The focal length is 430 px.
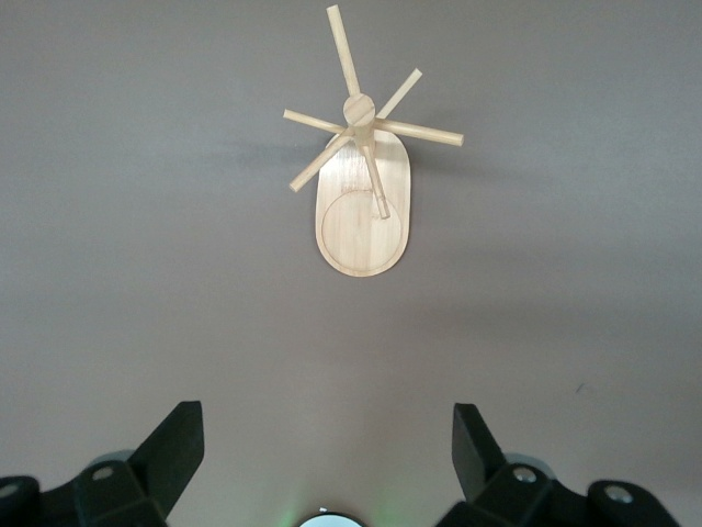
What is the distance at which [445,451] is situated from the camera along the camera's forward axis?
695 millimetres

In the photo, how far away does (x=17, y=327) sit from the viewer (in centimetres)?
68.9

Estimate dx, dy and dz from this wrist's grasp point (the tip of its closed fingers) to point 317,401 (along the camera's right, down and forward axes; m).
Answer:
(-0.050, 0.154, 0.525)

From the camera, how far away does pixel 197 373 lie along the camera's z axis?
2.266 ft

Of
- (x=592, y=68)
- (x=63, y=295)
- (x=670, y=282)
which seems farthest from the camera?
(x=63, y=295)

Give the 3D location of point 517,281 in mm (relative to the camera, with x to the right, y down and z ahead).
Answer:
(246, 20, 641)

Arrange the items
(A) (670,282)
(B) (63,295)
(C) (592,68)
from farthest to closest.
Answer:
(B) (63,295) → (A) (670,282) → (C) (592,68)

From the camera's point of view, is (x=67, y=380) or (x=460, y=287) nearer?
(x=460, y=287)

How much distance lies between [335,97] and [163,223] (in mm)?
321

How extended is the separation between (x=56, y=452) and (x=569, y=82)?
1.010m

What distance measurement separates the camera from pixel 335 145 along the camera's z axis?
384 mm

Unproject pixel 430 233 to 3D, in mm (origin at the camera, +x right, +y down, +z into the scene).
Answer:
(113, -52, 634)

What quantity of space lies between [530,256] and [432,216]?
0.158m

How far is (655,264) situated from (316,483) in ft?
2.096

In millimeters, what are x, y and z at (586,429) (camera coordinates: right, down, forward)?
(373, 260, 678)

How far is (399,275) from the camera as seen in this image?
64.7 cm

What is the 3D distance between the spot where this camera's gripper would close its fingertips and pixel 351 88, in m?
0.298

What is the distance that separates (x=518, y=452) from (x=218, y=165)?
0.656m

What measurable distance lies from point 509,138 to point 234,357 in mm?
535

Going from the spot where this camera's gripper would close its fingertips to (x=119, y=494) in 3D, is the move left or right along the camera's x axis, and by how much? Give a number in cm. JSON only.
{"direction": "left", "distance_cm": 4.3}

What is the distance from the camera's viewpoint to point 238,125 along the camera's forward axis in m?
0.620

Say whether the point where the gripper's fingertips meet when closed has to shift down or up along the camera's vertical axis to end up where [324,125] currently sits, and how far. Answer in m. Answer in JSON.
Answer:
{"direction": "up", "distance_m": 0.224}

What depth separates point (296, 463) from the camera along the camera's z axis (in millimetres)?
711

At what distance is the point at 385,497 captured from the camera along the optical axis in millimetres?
715

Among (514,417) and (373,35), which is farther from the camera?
(514,417)

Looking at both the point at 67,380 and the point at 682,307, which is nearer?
the point at 682,307

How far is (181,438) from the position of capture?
0.132 metres
